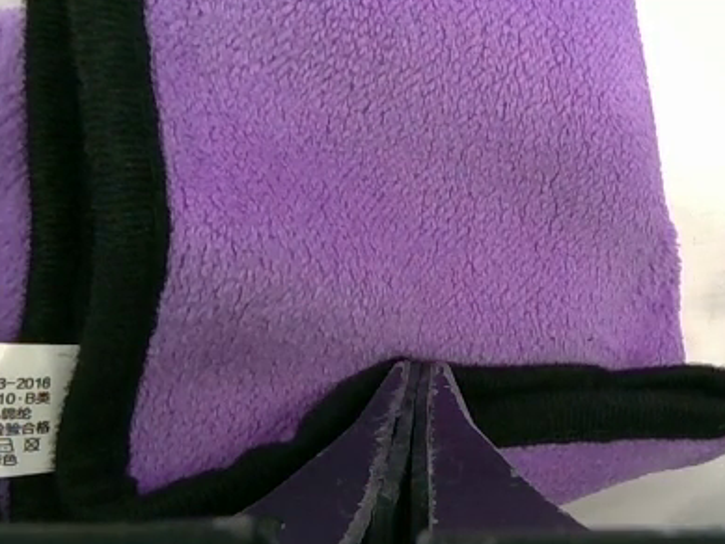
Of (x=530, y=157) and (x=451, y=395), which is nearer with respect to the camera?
(x=451, y=395)

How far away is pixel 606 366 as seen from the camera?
157 millimetres

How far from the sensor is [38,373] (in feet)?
0.387

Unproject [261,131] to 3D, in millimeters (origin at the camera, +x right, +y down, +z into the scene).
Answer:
(-16, -23, 121)

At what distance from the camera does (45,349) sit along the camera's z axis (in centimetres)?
11.8

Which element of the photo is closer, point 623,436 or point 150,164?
point 150,164

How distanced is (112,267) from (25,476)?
0.038 meters

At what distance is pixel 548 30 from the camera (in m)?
0.146

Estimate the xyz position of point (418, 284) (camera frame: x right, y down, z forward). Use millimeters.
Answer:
(11, 2, 139)

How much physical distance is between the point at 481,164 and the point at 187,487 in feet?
0.260

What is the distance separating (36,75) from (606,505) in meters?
0.154

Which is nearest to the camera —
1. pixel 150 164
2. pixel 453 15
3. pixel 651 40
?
pixel 150 164

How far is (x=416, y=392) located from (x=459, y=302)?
0.024m

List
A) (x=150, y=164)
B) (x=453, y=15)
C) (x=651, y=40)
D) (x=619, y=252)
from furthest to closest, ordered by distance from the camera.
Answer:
(x=651, y=40) → (x=619, y=252) → (x=453, y=15) → (x=150, y=164)

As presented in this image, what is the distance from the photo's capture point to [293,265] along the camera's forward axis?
4.92 inches

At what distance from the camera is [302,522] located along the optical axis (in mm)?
77

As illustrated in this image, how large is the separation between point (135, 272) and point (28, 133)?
0.030 m

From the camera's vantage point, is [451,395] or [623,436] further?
[623,436]

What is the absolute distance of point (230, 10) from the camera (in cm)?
11.6

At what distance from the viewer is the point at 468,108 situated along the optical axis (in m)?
0.140

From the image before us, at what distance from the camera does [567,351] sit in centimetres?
15.3

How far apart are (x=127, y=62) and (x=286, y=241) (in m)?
0.036

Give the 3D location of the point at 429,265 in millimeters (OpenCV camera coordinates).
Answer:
(13, -1, 140)
